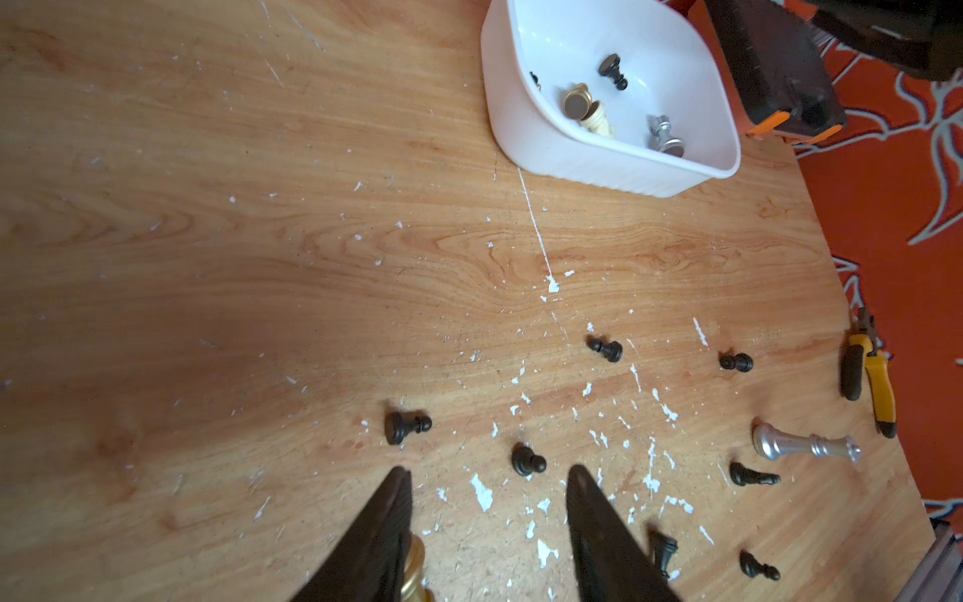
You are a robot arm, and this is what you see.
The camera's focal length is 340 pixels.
Input: how much further does the gripper need to advance to be level with the black pawn located at (744, 475)
A: 13.0 centimetres
B: 20.7 centimetres
Output: A
Input: In which direction and by how much should the end effector translate sideways to align with the black pawn located at (744, 475)?
A: right: 22.2 centimetres
B: left: 22.2 centimetres
Output: A
